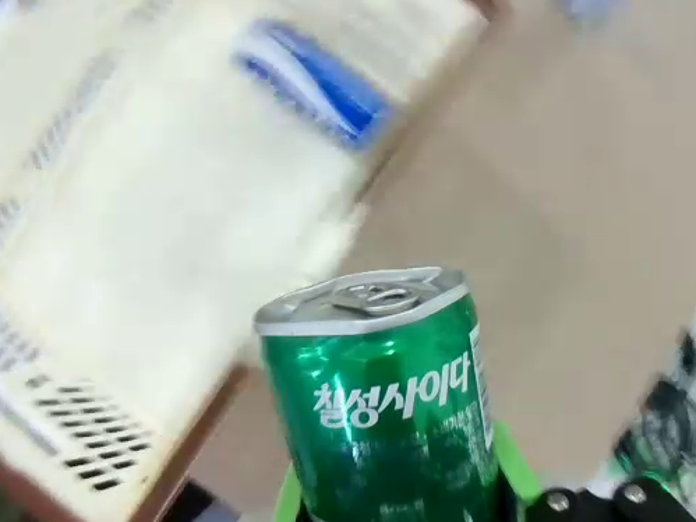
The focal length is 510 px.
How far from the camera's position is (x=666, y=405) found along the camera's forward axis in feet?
1.90

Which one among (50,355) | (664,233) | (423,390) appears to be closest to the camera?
(423,390)

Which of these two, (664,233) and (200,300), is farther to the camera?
(664,233)

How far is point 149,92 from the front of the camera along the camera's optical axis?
0.41 m

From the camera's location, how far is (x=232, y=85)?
420 millimetres

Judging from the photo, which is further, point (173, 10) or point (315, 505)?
point (173, 10)

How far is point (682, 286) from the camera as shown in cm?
47.8

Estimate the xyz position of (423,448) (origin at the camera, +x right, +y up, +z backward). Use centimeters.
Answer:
(1.5, -3.7, -9.3)

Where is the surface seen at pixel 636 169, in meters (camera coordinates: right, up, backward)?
(0.305, 0.102, -0.473)

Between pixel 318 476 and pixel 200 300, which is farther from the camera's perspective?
pixel 200 300

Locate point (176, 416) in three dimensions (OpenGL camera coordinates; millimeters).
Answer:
(-154, -136, -417)

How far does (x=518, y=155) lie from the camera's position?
454 millimetres

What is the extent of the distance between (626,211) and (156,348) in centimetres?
47.6

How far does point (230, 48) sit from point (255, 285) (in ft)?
0.70

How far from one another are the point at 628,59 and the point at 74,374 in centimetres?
63.6

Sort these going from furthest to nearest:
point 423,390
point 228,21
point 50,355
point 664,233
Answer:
1. point 664,233
2. point 228,21
3. point 50,355
4. point 423,390

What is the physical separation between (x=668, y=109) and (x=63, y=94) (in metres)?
0.61

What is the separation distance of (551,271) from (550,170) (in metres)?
0.10

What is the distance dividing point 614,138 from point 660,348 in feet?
0.76

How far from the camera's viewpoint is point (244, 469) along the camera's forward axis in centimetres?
40.8

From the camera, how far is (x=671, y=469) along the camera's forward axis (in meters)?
0.57

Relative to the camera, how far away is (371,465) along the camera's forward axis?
3.71 inches

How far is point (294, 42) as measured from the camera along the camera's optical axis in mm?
380
